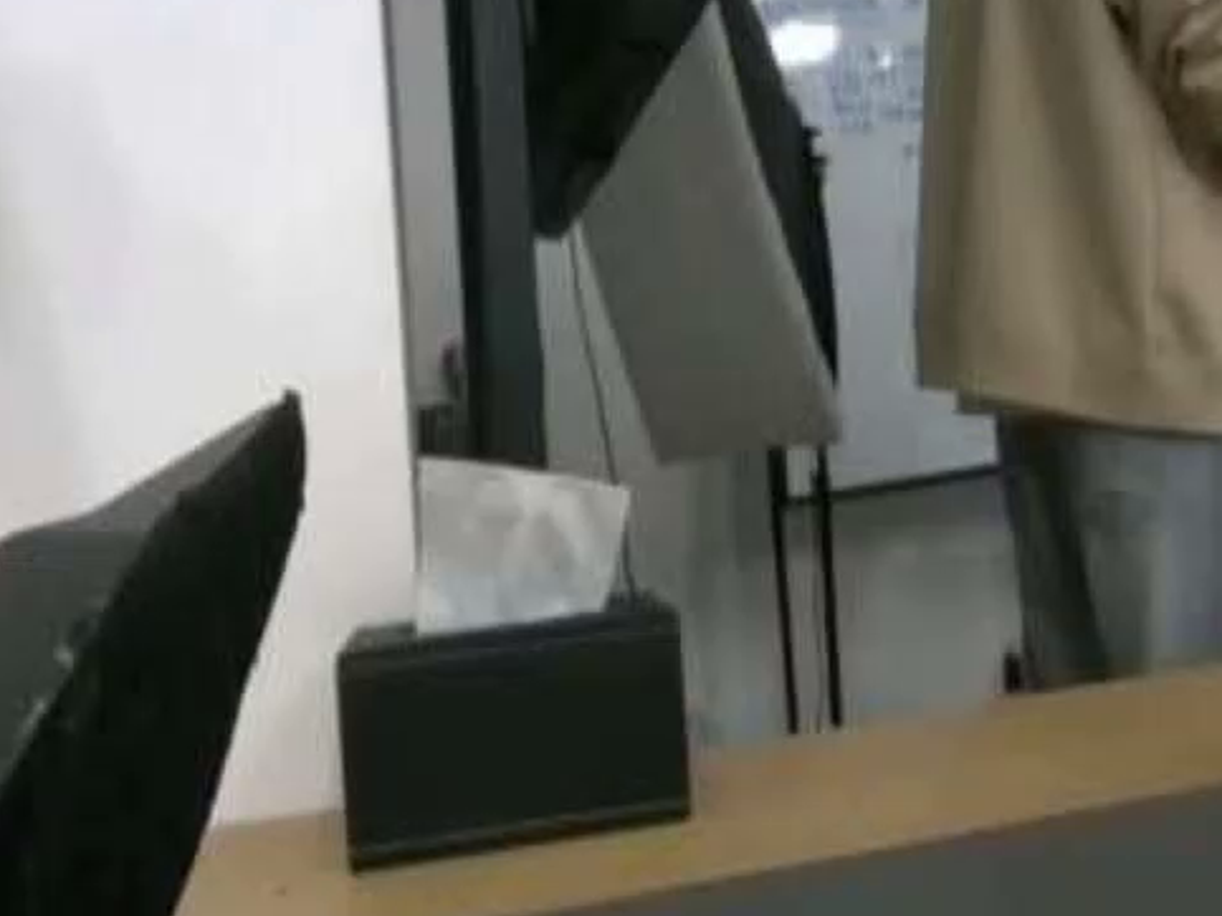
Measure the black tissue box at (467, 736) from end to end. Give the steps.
Actual span: about 19.4 cm
Opposite edges: (341, 752), (683, 711)
Span in pixels = sqrt((683 - 341)^2 + (752 - 711)^2) = 344 px
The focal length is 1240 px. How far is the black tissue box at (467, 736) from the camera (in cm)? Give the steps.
Distance = focal length * actual span / span in pixels = 1240 * 19.4 / 344 = 69.9 cm
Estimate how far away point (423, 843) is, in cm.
69.2
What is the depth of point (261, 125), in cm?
84.3
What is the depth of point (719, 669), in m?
3.090
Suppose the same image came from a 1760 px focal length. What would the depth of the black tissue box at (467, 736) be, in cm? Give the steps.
Distance = focal length * actual span / span in pixels = 1760 * 19.4 / 344 = 99.3 cm
